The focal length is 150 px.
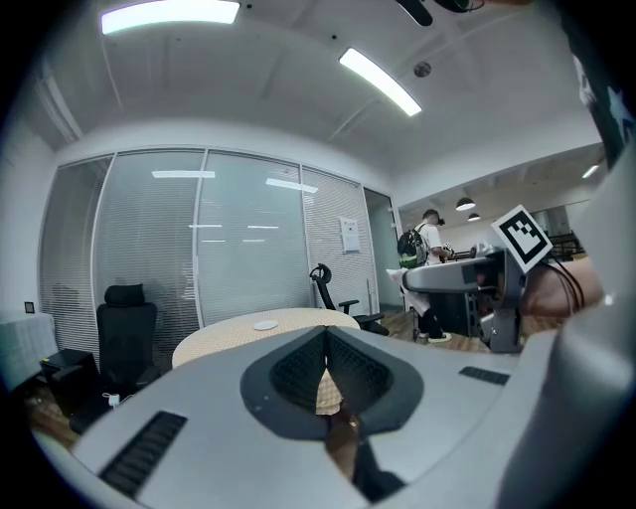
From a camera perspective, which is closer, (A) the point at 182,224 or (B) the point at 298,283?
(A) the point at 182,224

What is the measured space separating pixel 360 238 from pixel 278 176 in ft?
4.36

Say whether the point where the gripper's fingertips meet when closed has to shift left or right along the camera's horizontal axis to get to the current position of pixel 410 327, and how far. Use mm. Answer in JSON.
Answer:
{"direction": "right", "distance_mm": 1324}

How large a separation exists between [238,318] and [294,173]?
1617 millimetres

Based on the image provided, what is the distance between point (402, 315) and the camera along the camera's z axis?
2.36 metres

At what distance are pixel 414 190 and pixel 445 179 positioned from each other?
1.976ft

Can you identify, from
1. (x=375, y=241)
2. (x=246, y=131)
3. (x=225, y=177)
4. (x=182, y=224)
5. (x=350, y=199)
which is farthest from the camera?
(x=375, y=241)

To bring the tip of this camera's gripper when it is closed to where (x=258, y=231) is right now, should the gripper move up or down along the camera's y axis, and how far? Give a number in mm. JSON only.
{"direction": "up", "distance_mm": 266}

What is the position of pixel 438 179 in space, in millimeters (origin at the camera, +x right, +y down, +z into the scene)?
(2107, -1311, 2082)

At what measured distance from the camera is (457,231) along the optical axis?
9.201 feet

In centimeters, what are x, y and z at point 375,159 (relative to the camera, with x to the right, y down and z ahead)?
(112.9, -191.0, 265.7)

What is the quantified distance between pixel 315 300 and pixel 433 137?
3513mm

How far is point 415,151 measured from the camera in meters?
2.33

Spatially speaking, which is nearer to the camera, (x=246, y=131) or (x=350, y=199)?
(x=246, y=131)

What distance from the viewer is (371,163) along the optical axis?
2.55m

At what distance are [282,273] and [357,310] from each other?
1.11 meters

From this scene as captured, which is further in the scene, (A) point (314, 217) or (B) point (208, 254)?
(A) point (314, 217)

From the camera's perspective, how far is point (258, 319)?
0.99m

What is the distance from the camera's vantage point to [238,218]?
127.3 cm

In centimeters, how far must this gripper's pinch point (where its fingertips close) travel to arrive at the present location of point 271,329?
83.3

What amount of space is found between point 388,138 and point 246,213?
10.619 ft

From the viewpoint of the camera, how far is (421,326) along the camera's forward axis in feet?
5.06

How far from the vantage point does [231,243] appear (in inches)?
47.84

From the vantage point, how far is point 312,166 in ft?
5.80

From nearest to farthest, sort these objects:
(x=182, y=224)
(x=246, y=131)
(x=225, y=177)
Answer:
(x=182, y=224) → (x=225, y=177) → (x=246, y=131)

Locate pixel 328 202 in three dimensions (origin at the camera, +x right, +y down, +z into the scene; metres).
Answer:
(0.114, -0.654, 1.855)

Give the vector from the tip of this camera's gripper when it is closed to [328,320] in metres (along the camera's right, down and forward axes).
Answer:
(0.046, 0.353, 0.749)
